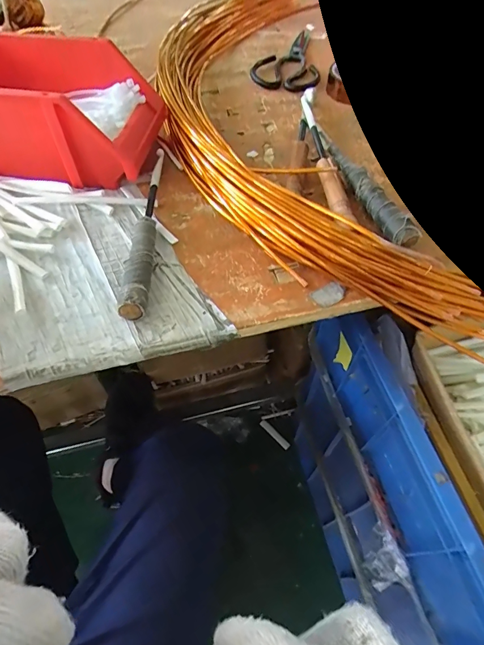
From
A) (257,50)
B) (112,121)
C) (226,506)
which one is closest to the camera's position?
(112,121)

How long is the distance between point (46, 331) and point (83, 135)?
272mm

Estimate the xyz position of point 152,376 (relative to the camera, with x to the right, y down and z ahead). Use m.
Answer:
(-0.218, 0.132, 0.944)

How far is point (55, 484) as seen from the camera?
1059mm

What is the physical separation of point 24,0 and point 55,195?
0.429 meters

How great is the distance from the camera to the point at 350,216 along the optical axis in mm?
441

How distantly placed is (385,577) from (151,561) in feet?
1.058

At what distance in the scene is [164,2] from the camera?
3.009 ft

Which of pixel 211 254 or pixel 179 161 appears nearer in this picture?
pixel 211 254

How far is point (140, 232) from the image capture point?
0.424 metres

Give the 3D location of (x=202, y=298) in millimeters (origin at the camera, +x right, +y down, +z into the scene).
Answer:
(-42, -25, 404)

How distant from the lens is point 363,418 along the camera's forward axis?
0.561 meters

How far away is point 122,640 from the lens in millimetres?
369

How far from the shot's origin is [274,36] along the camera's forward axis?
2.563 feet

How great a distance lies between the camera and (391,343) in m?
0.541

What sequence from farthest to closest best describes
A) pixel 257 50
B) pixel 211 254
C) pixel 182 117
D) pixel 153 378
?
pixel 153 378, pixel 257 50, pixel 182 117, pixel 211 254

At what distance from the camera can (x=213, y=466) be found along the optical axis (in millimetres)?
1120

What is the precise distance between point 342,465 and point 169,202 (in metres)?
0.626

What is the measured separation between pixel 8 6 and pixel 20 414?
656mm

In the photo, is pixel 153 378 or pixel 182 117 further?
pixel 153 378

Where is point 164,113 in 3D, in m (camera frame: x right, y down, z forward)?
(-0.108, -0.290, 0.537)

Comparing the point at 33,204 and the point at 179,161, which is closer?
the point at 33,204

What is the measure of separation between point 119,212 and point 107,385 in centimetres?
56.3
